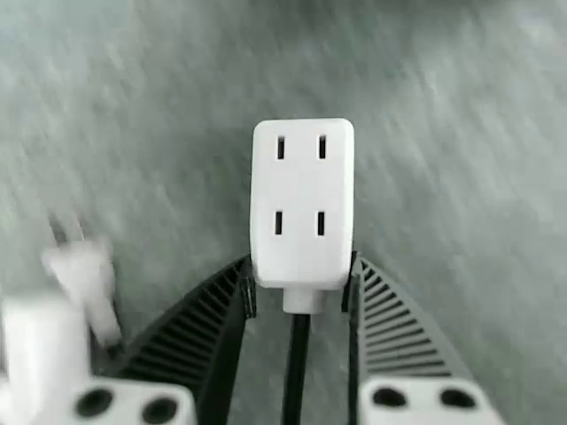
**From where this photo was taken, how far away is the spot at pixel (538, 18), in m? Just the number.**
0.115

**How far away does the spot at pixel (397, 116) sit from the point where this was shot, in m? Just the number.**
0.127

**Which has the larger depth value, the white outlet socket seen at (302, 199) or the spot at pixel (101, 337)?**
spot at pixel (101, 337)

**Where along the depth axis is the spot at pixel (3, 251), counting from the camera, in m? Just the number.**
0.163

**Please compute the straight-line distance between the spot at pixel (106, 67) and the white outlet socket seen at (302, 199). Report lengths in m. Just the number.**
0.093

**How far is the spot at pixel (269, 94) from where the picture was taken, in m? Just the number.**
0.138

